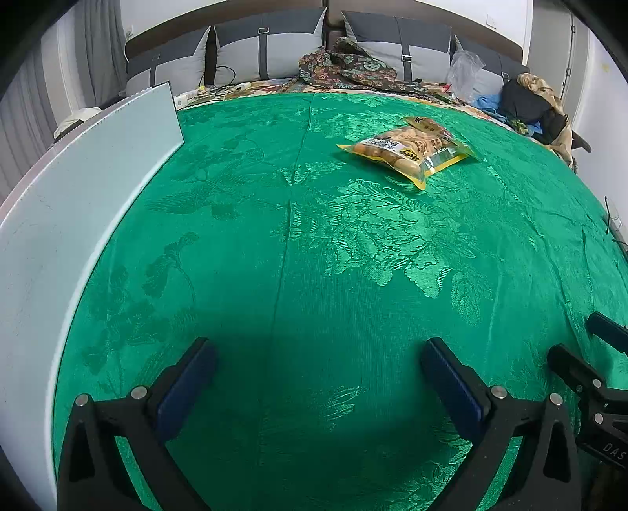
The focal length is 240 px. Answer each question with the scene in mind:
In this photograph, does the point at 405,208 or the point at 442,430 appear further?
the point at 405,208

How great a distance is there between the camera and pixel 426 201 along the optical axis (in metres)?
0.177

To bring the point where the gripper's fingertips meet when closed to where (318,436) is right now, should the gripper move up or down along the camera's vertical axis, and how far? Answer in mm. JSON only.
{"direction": "down", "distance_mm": 36}

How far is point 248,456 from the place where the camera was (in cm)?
7.9

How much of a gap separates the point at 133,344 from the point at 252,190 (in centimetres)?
14.4

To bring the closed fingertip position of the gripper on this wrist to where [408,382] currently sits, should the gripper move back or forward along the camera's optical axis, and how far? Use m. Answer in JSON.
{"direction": "back", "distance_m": 0.031}

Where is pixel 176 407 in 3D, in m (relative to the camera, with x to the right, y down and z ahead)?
(-0.050, 0.048, 0.065)

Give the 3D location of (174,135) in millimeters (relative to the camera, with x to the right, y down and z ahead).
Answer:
(-186, -176, 241)

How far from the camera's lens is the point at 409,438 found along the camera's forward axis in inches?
3.27

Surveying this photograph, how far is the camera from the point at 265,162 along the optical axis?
0.698 feet

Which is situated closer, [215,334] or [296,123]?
[215,334]

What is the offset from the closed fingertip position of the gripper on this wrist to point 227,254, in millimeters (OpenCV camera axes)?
(-56, -45, 14)

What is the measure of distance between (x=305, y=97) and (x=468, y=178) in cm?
32.5

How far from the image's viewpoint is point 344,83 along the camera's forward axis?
720 millimetres

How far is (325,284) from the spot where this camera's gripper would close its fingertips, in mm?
28

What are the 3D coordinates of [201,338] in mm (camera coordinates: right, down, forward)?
(-55, 32, 102)

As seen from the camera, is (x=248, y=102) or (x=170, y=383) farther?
(x=248, y=102)

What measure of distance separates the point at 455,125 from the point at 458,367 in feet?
1.377

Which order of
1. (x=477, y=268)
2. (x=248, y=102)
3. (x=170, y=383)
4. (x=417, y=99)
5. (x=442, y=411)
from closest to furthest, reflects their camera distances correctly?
(x=170, y=383) → (x=442, y=411) → (x=477, y=268) → (x=248, y=102) → (x=417, y=99)

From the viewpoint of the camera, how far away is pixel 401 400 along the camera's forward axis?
9.4 centimetres

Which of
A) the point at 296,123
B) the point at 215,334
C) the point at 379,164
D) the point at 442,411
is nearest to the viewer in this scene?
the point at 442,411

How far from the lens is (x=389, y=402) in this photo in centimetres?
9.4

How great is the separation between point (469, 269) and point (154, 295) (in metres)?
0.203

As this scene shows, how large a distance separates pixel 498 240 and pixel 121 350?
27.6 cm

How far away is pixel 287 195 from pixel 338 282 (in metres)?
0.087

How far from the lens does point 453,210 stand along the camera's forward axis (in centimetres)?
17.2

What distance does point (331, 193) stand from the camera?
0.180 meters
